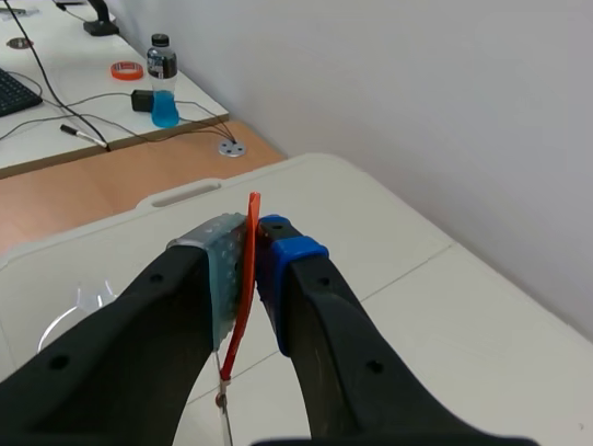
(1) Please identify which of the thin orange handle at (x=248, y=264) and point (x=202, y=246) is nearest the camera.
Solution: Point (x=202, y=246) is nearer the lens.
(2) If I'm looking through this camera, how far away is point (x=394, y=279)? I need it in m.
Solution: Looks like 0.542 meters.
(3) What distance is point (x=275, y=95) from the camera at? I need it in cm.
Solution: Estimated at 100.8 centimeters.
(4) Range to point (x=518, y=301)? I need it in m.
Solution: The depth is 0.541 meters.
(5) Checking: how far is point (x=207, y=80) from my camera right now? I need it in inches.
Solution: Looks like 48.3 inches.
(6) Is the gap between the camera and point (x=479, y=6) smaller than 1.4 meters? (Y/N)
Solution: Y.
